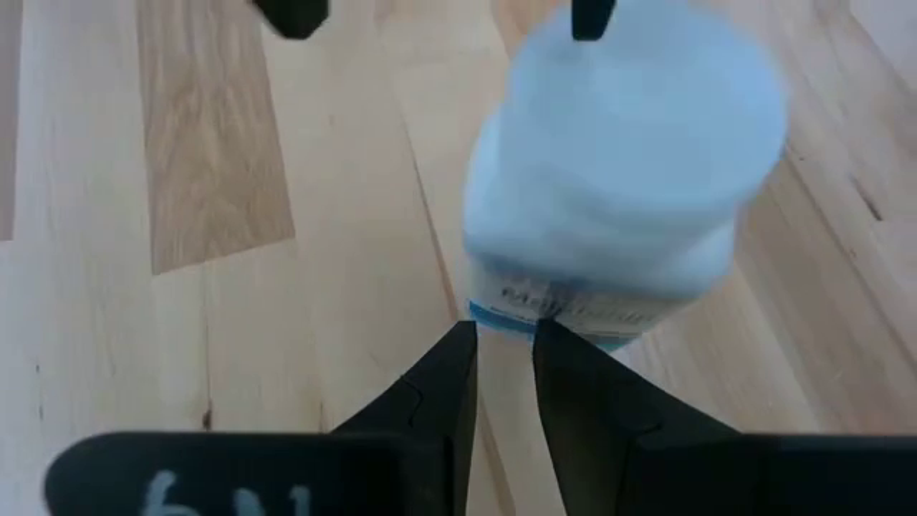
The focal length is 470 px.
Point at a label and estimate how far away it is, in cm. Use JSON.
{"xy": [520, 298], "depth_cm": 10.4}
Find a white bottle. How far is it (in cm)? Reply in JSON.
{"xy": [625, 156], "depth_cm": 6.9}
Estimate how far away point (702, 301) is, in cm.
14.4
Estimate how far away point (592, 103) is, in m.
0.070
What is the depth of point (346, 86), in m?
0.171
